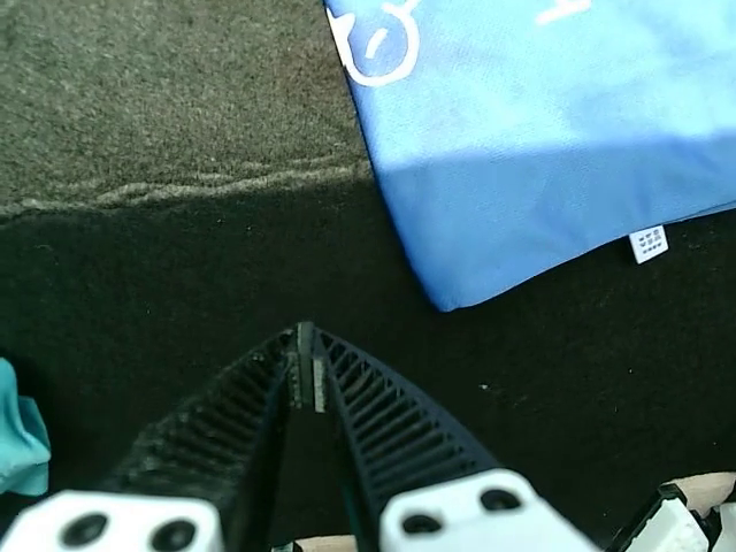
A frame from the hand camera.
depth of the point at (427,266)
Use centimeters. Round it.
About 22 cm
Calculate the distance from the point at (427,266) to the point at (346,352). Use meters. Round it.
About 0.11 m
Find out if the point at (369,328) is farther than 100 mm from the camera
Yep
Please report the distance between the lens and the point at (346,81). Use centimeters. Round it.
About 21 cm
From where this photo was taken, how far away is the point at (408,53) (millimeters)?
About 200 mm
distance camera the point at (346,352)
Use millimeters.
About 122 mm
